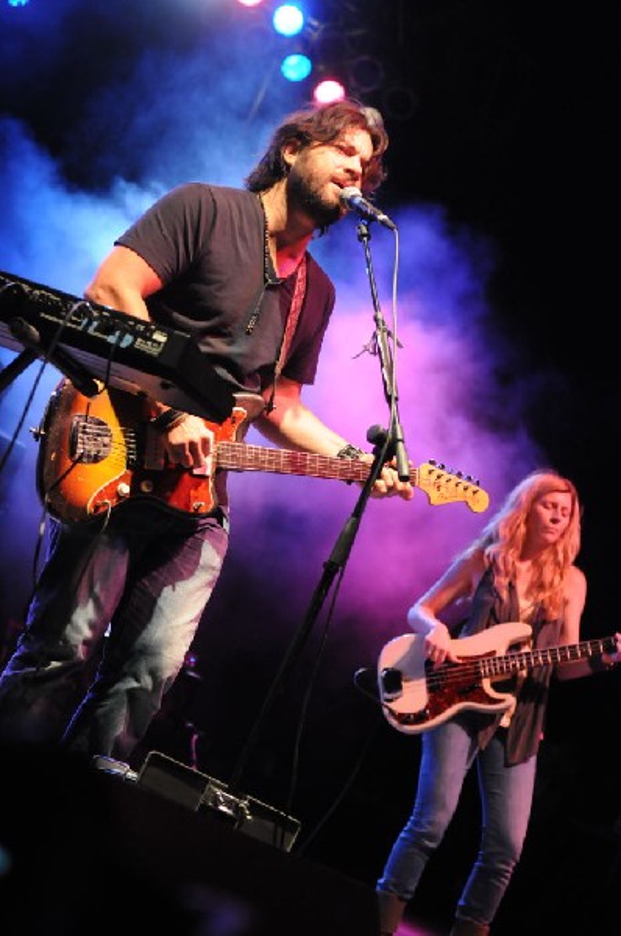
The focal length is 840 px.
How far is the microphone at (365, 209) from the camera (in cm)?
317.9
